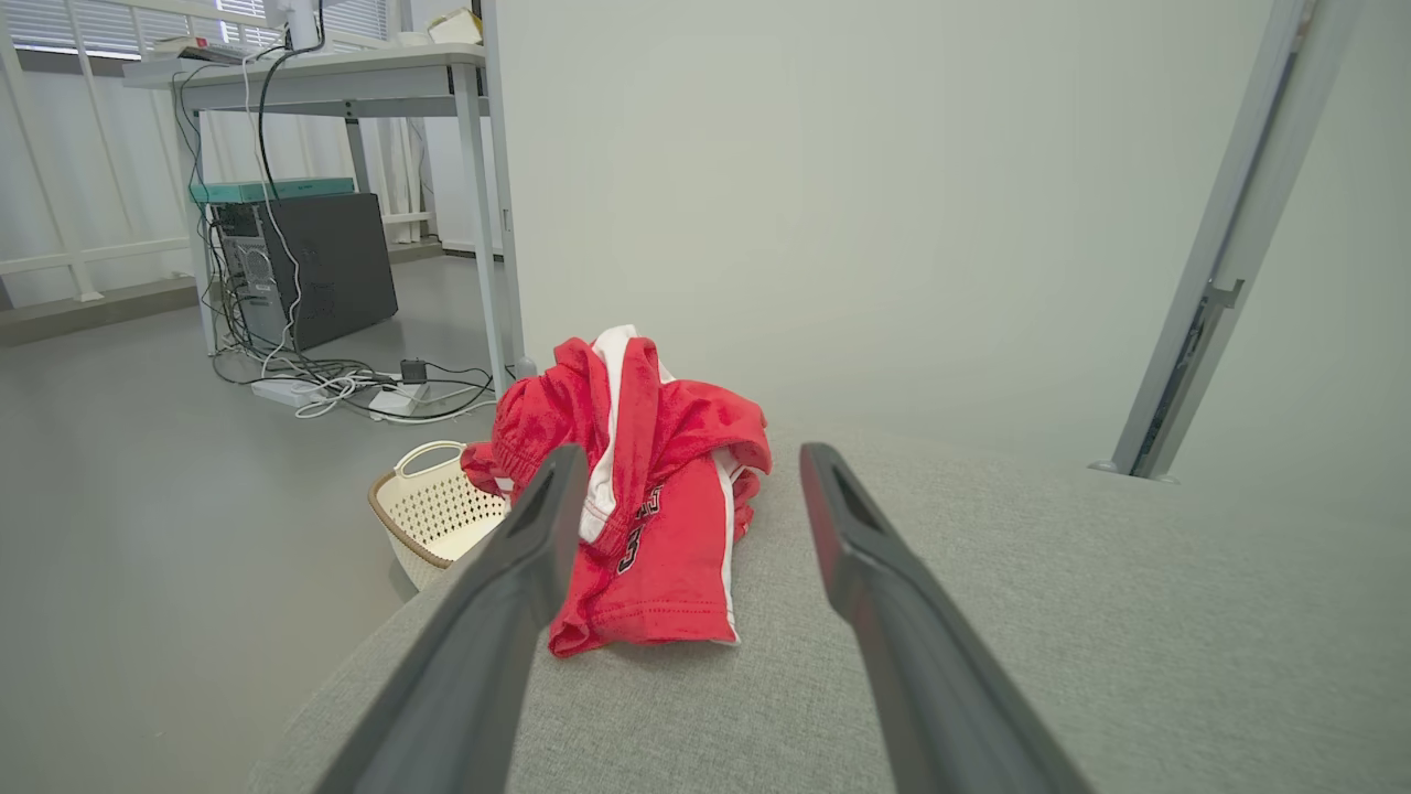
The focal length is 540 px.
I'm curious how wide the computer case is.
51.4cm.
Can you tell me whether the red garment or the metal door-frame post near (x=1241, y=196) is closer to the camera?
The red garment.
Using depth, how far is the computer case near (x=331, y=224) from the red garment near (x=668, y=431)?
200.5cm.
